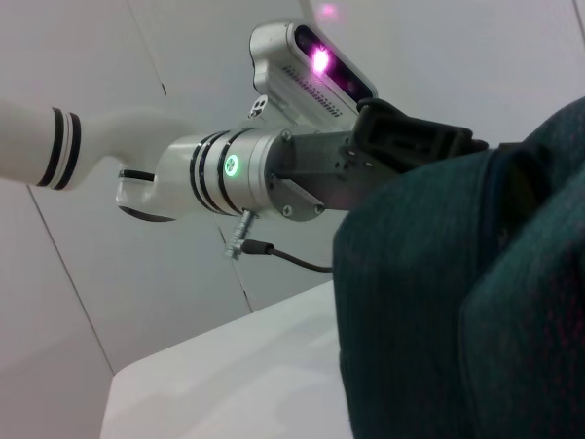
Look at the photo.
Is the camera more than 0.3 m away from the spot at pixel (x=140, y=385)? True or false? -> True
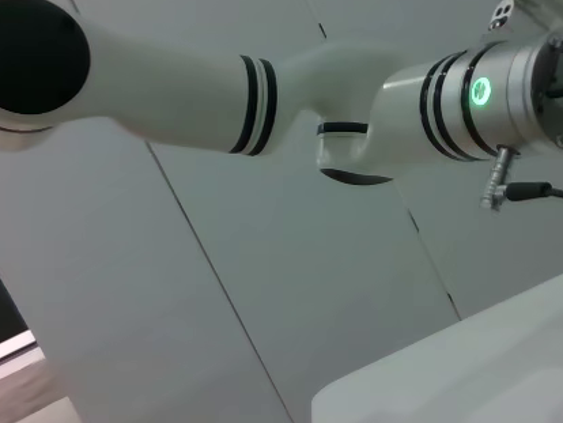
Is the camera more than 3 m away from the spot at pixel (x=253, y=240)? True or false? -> False
